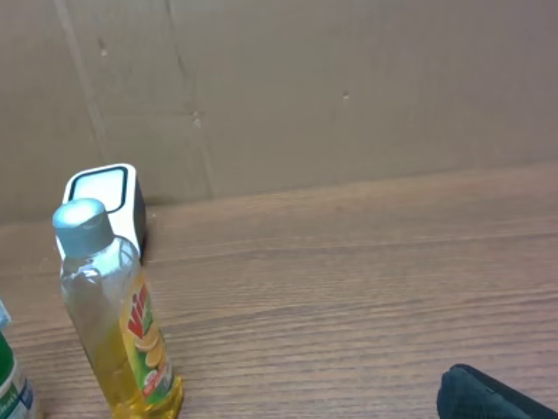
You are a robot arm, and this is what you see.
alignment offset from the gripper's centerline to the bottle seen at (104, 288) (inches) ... 3 to the left / 3 down
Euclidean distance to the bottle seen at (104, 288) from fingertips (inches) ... 7
